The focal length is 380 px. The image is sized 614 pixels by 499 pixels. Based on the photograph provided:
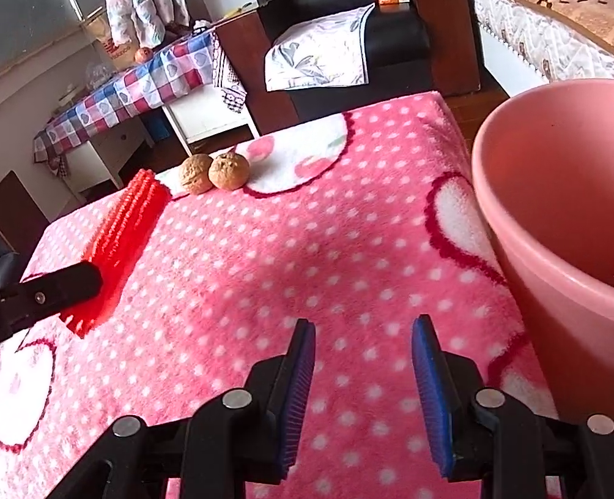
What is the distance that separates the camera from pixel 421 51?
1.14m

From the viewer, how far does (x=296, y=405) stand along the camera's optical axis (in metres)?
0.09

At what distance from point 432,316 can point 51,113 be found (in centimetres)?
240.0

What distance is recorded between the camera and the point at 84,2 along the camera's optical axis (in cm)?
179.5

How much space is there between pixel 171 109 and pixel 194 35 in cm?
35.4

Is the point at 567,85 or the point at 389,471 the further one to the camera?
the point at 567,85

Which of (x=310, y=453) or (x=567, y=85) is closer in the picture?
(x=310, y=453)

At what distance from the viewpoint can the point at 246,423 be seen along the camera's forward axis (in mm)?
76

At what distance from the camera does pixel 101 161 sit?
176.7cm

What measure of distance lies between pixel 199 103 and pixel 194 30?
0.34 metres

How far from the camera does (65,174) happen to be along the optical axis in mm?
1821

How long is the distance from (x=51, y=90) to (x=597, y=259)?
8.313 feet

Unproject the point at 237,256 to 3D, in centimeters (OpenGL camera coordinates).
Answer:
(-4.9, -0.5, -26.4)

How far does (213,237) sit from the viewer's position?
0.961 feet

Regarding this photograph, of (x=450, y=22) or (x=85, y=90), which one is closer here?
(x=450, y=22)

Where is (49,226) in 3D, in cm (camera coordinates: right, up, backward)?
(-37.6, 2.7, -45.4)

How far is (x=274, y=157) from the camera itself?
0.33m

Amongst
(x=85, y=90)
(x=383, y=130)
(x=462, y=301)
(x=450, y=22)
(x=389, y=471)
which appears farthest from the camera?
(x=85, y=90)

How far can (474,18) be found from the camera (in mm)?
1071

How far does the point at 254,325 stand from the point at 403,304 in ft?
0.28

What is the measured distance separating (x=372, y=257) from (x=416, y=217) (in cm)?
3.6

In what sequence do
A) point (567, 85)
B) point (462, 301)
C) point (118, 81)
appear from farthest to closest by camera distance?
point (118, 81) > point (567, 85) > point (462, 301)

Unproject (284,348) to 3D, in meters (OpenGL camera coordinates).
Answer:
(-0.013, -0.052, -0.196)
